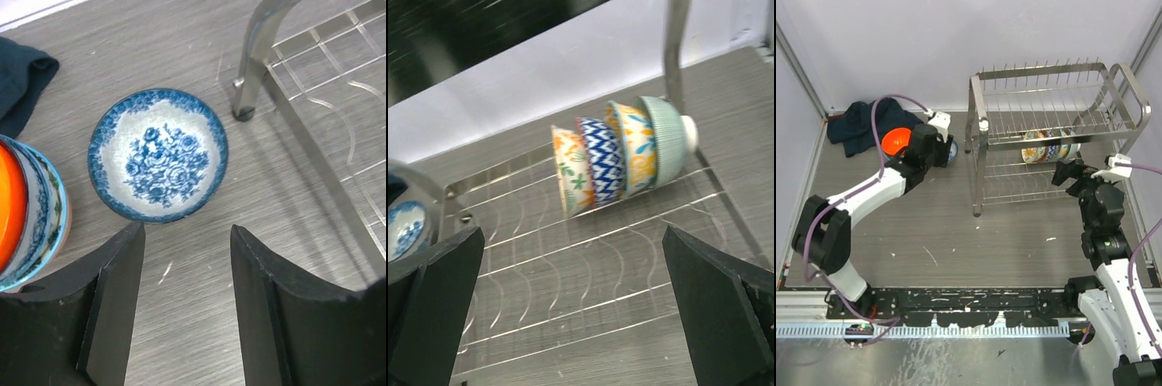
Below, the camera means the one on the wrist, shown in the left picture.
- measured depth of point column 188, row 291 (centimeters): 29
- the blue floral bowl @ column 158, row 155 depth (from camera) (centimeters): 31
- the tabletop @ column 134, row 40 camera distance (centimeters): 35
